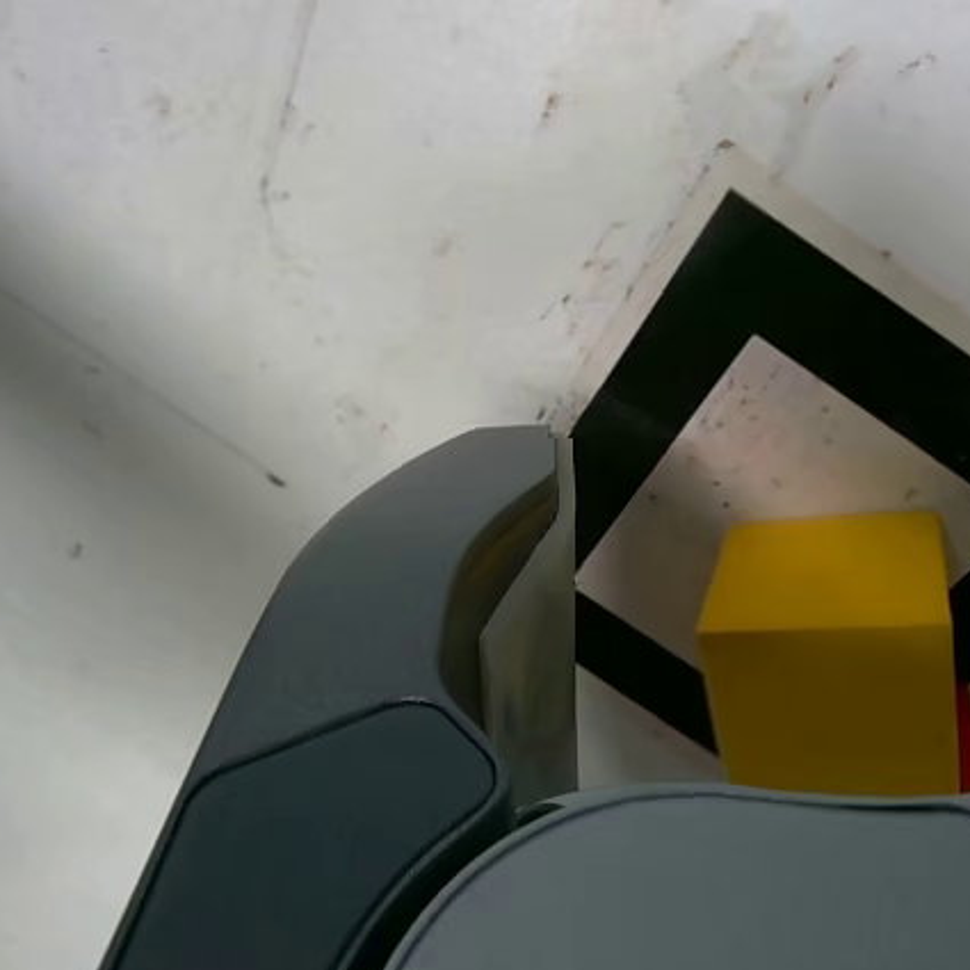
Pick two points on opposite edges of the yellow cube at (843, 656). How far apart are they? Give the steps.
Real size ≈ 3.9 cm
Edges: (704, 662), (953, 652)
Size in the image = √((953 − 704)² + (662 − 652)²) = 249 px
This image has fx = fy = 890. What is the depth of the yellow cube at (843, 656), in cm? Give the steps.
Depth = focal length × real size ÷ size in the image = 890 × 3.9 ÷ 249 = 13.9 cm
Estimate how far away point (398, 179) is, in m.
0.168
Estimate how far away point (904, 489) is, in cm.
16.8
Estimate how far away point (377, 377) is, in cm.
19.1
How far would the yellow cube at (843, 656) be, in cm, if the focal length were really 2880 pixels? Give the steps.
Depth = focal length × real size ÷ size in the image = 2880 × 3.9 ÷ 249 = 45.1 cm
